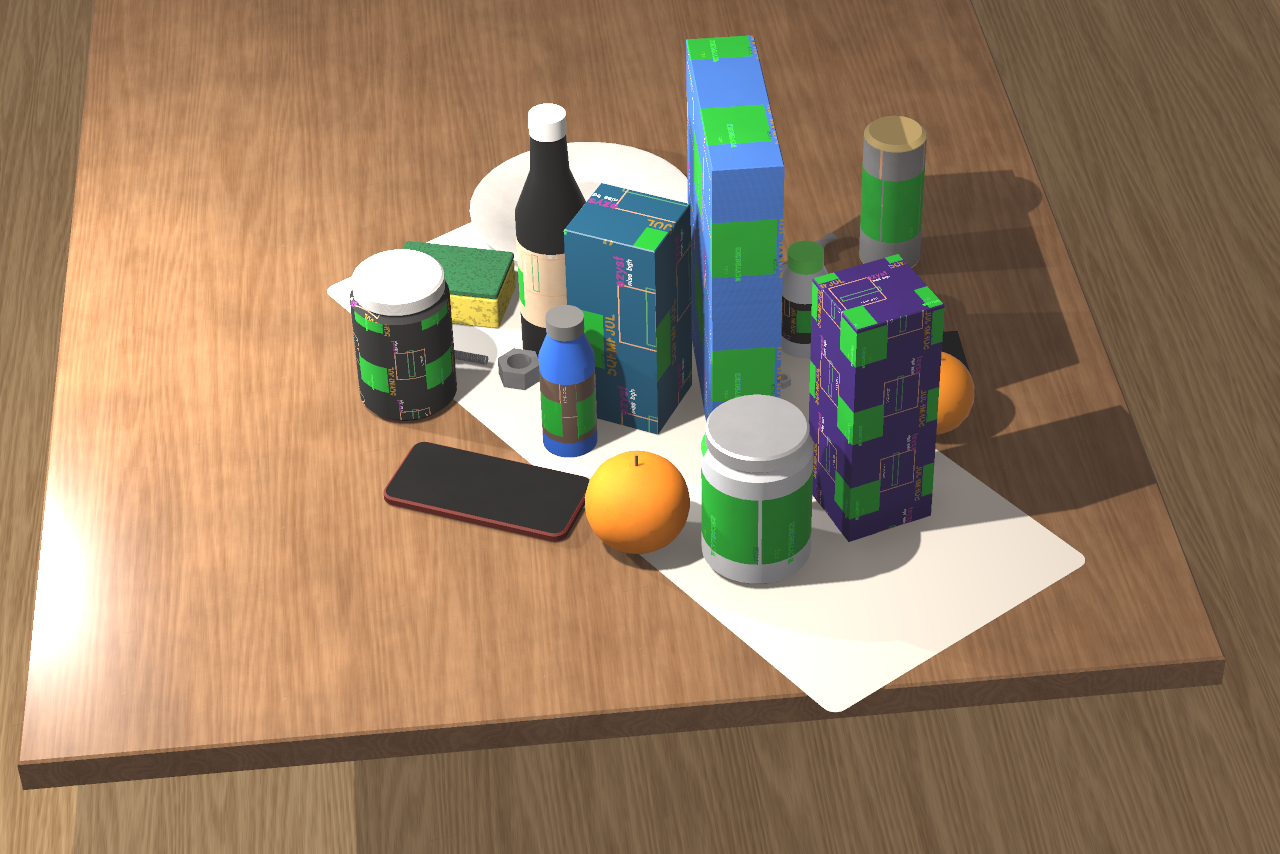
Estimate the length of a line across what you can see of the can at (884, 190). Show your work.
True span ≈ 5.2 cm
Opposite edges: (862, 189), (923, 192)
Span in pixels = √((923 − 862)² + (192 − 189)²) = 61 px
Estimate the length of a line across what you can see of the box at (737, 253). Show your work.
True span ≈ 28.1 cm
Opposite edges: (731, 37), (742, 395)
Span in pixels = √((742 − 731)² + (395 − 37)²) = 358 px
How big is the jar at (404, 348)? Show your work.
True span ≈ 13.9 cm
Opposite edges: (396, 250), (410, 420)
Span in pixels = √((410 − 396)² + (420 − 250)²) = 171 px
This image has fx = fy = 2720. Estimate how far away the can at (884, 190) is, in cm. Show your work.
Depth = focal length × true span ÷ span in pixels = 2720 × 5.2 ÷ 61 = 231.9 cm
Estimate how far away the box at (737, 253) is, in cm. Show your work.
Depth = focal length × true span ÷ span in pixels = 2720 × 28.1 ÷ 358 = 213.5 cm
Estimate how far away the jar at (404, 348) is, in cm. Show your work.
Depth = focal length × true span ÷ span in pixels = 2720 × 13.9 ÷ 171 = 221.1 cm
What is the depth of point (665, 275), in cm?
212.6
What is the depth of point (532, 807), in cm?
294.0
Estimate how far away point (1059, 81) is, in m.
4.043
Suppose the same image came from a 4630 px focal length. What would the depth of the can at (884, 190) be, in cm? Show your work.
Depth = focal length × true span ÷ span in pixels = 4630 × 5.2 ÷ 61 = 394.7 cm
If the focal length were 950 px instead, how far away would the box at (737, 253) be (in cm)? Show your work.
Depth = focal length × true span ÷ span in pixels = 950 × 28.1 ÷ 358 = 74.6 cm
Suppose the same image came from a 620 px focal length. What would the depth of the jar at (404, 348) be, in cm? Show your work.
Depth = focal length × true span ÷ span in pixels = 620 × 13.9 ÷ 171 = 50.4 cm
